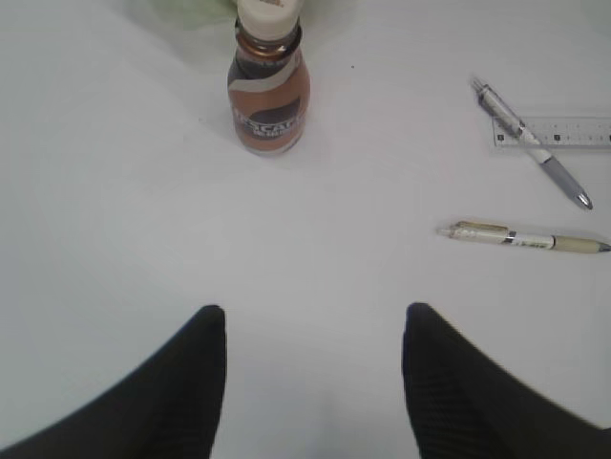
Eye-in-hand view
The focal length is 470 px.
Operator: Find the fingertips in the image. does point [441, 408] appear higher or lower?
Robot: Lower.
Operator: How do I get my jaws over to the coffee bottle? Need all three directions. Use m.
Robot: Left: 0.027 meters, up: 0.045 meters, forward: 0.194 meters.
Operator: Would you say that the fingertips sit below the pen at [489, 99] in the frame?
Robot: Yes.
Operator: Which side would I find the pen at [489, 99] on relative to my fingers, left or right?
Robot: Right.
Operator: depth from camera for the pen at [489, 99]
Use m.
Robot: ~0.414 meters.
